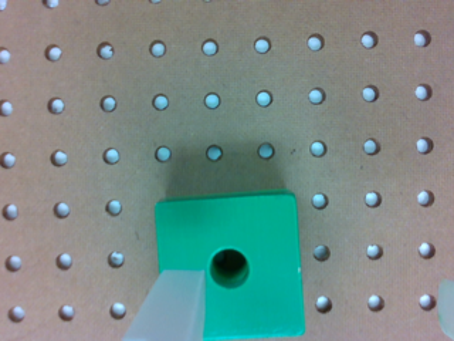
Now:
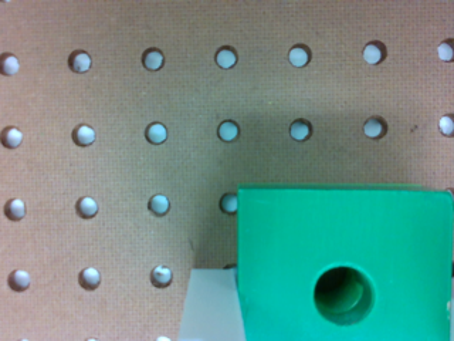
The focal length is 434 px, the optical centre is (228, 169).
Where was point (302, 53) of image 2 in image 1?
[215, 98]
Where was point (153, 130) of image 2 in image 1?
[109, 153]
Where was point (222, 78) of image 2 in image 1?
[157, 117]
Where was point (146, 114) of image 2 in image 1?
[104, 142]
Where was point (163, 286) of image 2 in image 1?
[117, 266]
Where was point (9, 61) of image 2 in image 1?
[5, 105]
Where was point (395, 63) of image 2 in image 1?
[278, 105]
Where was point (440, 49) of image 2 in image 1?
[311, 94]
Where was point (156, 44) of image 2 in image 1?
[110, 93]
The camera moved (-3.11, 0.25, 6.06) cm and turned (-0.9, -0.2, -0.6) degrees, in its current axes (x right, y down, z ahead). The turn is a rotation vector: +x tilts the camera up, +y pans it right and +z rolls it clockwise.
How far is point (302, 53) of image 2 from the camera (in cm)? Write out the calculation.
Match in image 1: (215, 98)
Lens distortion: small
With the camera's turn undone = (215, 98) rotated by (0.9, 0.2, 0.6) degrees = (217, 91)
Disparity in x = 217 − 302 = -85 px
Pixels from centre = 217 − 228 = -11 px
Depth = (focal length × move right − pixels from centre × move ahead) ÷ disparity = (434 × (-3.11) − (-11) × 6.06) ÷ (-85) = (-1349.74 − (-66.66)) ÷ (-85) = -1283.08 ÷ (-85) = 15.1 cm
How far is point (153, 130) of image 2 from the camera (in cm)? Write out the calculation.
Match in image 1: (109, 153)
Lens distortion: small
With the camera's turn undone = (109, 153) rotated by (0.9, 0.2, 0.6) degrees = (111, 145)
Disparity in x = 111 − 153 = -42 px
Pixels from centre = 111 − 228 = -117 px
Depth = (focal length × move right − pixels from centre × move ahead) ÷ disparity = (434 × (-3.11) − (-117) × 6.06) ÷ (-42) = (-1349.74 − (-709.02)) ÷ (-42) = -640.72 ÷ (-42) = 15.3 cm
